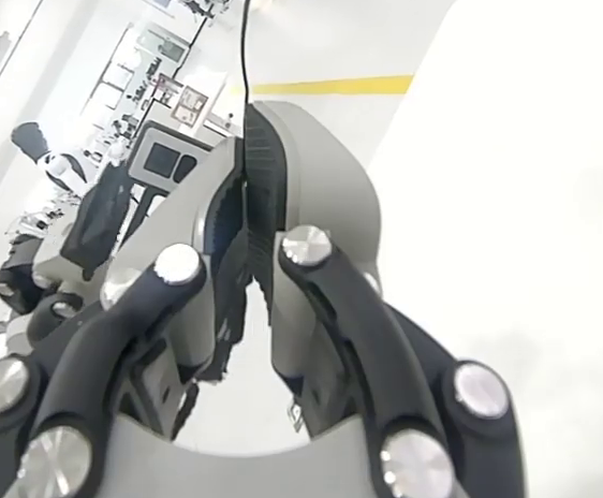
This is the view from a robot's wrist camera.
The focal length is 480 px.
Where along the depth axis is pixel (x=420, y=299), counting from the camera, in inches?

Estimated at 21.1 in.

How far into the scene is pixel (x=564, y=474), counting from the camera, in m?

I'd estimate 0.375 m.

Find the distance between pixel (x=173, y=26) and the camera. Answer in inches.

The depth is 260.4 in.

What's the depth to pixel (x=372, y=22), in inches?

It's 106.3 in away.

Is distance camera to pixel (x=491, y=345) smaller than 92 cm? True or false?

true

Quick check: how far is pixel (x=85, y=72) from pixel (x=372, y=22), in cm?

About 563.5 cm apart.

